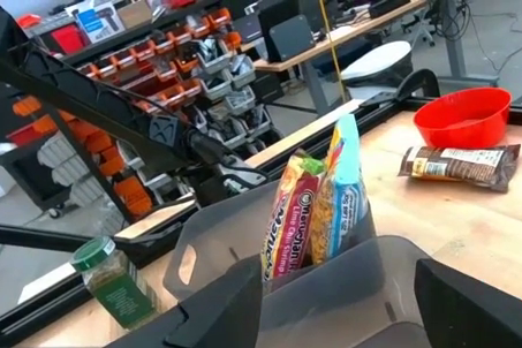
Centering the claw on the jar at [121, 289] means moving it 20.5 cm to the left and 16.5 cm down.
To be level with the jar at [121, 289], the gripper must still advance 24.7 cm.
